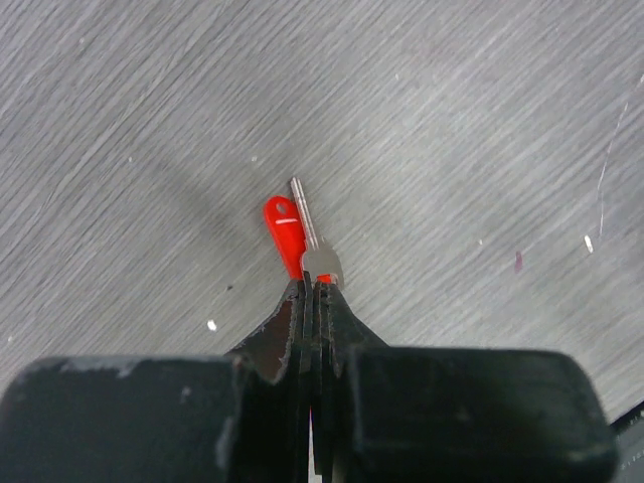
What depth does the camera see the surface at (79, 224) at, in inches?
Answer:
6.9 inches.
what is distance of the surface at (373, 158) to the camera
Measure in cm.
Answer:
17.4 centimeters.
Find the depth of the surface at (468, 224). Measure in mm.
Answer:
183 millimeters.
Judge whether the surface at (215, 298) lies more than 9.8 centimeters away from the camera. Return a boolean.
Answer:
True
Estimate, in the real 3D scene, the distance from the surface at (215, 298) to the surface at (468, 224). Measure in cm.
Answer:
12.3 centimeters.
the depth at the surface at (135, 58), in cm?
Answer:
16.1 centimeters.
